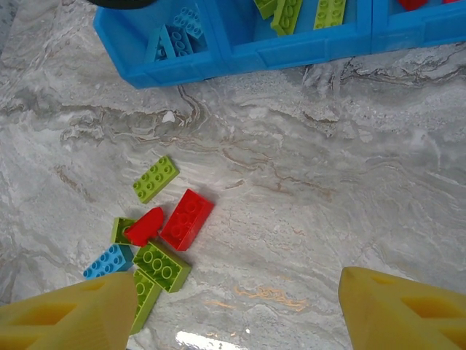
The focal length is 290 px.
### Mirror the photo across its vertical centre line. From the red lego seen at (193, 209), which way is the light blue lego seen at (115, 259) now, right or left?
Right

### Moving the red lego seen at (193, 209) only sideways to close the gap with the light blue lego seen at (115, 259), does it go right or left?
Left

